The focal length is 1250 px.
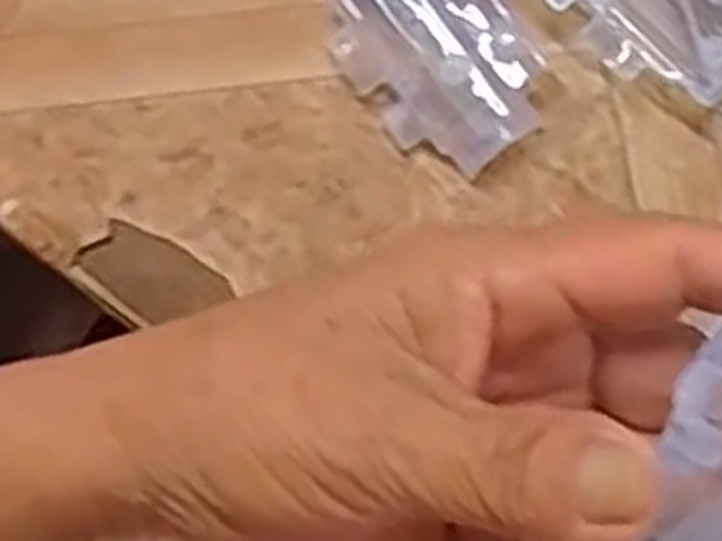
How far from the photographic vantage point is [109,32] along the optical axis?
34.2cm

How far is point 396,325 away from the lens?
0.760 ft

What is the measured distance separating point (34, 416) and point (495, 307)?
9.0cm

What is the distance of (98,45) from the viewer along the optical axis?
0.342 meters

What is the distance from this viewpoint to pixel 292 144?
32.8cm

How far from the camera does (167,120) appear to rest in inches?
13.15

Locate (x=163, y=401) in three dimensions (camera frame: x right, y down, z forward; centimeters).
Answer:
(-3.4, 2.3, 24.3)

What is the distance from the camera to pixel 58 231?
335 mm

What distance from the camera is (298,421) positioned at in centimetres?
22.3

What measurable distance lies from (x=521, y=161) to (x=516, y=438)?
0.393 ft

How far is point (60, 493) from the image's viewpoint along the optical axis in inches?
9.97

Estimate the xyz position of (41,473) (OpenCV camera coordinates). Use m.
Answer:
(-0.057, 0.036, 0.253)

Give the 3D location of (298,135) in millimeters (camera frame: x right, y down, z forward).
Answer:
(-15, -35, 328)

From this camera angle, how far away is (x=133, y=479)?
24.6 centimetres
